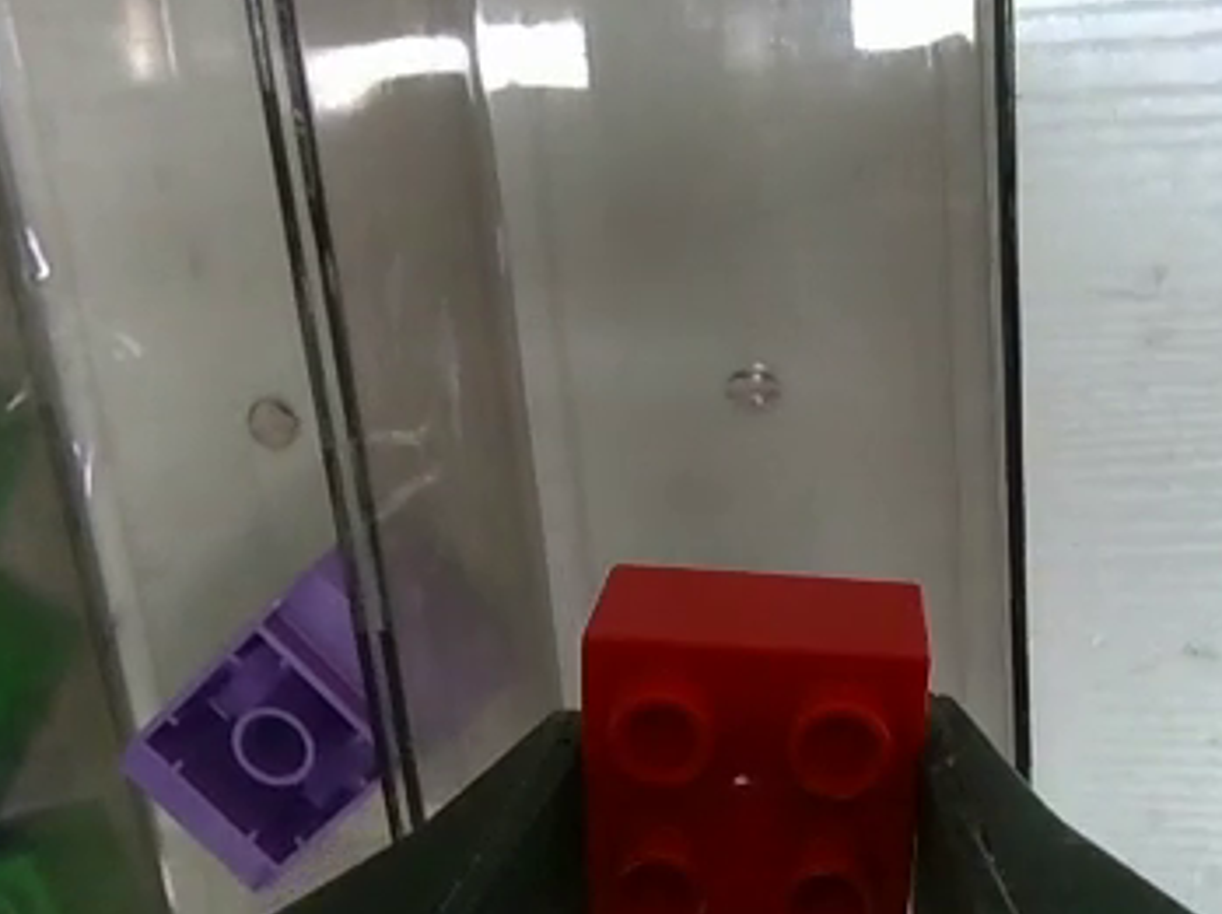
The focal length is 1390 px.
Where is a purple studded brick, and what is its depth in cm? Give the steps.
Pixel: (257, 761)
Edges: (226, 660), (360, 798)
Span in the image = sqrt((360 - 226)^2 + (798 - 660)^2) = 192 px
Physical span ≈ 2.9 cm
Depth = focal length * physical span / span in the image = 1390 * 2.9 / 192 = 21.0 cm
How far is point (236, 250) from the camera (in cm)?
21.5
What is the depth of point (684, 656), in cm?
12.8
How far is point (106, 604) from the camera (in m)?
0.235
